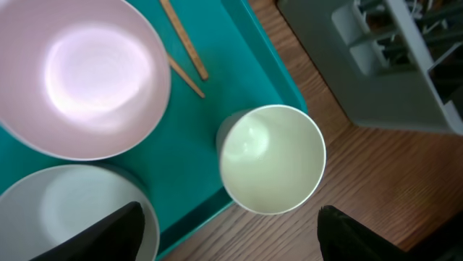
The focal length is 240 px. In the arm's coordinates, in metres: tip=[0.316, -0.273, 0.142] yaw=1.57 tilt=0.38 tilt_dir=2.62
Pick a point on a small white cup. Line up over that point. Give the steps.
Small white cup: pixel (270, 169)
Where the gripper would land: (203, 147)
Error right in the picture ≈ 0.051 m
Error up in the picture ≈ -0.009 m
Picture right, in the arm's axes = (cos(yaw), sin(yaw)) = (cos(1.57), sin(1.57)) = (0.001, 1.000)
Picture up, in the arm's axes = (-sin(yaw), cos(yaw)) = (-1.000, 0.001)
Move = error right * picture right + error up * picture up = 0.051 * (0.001, 1.000) + (-0.009) * (-1.000, 0.001) = (0.009, 0.051) m
New position = tip + move = (0.316, -0.273) + (0.009, 0.051) = (0.325, -0.222) m
Distance to move = sqrt(0.009^2 + 0.051^2) = 0.052 m
Lined up already (within 0.02 m)? 0.052 >= 0.02, so no
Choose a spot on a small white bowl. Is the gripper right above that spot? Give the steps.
Small white bowl: pixel (66, 196)
Where the gripper would land: (203, 147)
Error right in the picture ≈ -0.123 m
Error up in the picture ≈ -0.040 m
Picture right, in the arm's axes = (cos(yaw), sin(yaw)) = (cos(1.57), sin(1.57)) = (0.001, 1.000)
Picture up, in the arm's axes = (-sin(yaw), cos(yaw)) = (-1.000, 0.001)
Move = error right * picture right + error up * picture up = -0.123 * (0.001, 1.000) + (-0.040) * (-1.000, 0.001) = (0.040, -0.123) m
New position = tip + move = (0.316, -0.273) + (0.040, -0.123) = (0.356, -0.396) m
Distance to move = sqrt(0.040^2 + (-0.123)^2) = 0.129 m
Lined up (within 0.02 m)? 0.129 >= 0.02, so no
